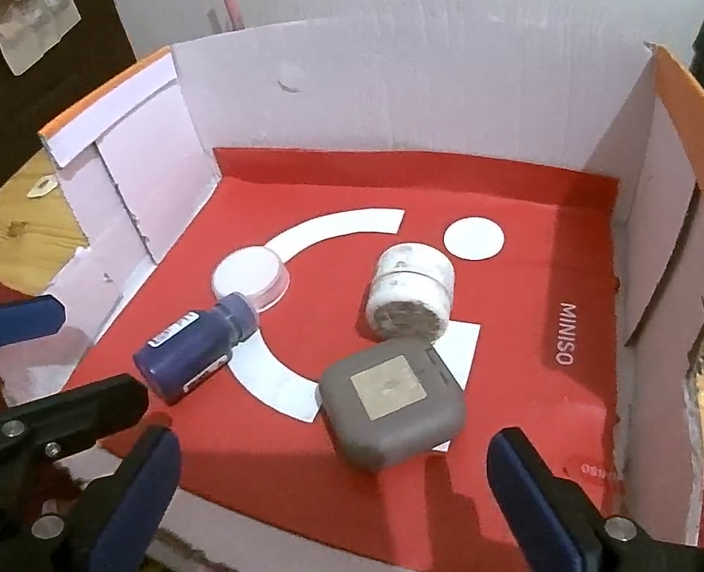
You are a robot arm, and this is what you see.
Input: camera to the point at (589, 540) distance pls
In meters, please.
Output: 0.06
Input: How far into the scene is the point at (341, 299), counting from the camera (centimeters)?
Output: 22
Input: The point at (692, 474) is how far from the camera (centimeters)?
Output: 9
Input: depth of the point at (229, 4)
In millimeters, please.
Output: 1068
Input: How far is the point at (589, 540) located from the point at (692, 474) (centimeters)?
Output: 6
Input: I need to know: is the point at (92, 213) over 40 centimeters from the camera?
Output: nope
